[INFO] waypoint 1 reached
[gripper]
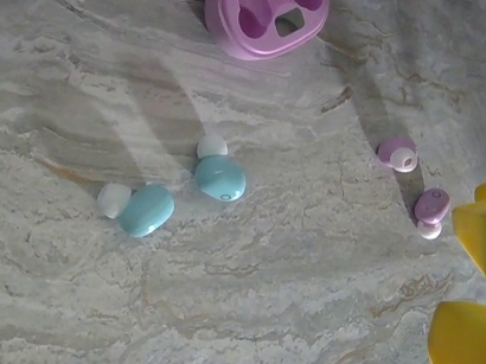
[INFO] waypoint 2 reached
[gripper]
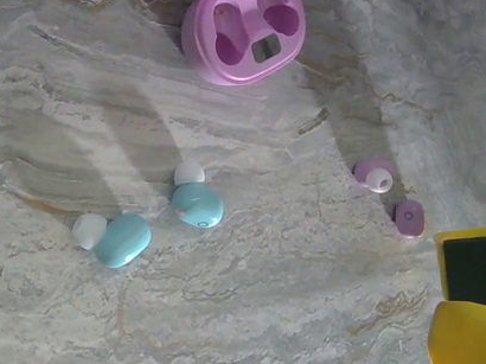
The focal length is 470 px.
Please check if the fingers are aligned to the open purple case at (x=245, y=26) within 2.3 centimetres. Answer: No
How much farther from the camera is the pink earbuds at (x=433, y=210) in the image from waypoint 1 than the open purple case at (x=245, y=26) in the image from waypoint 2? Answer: 6.7 centimetres
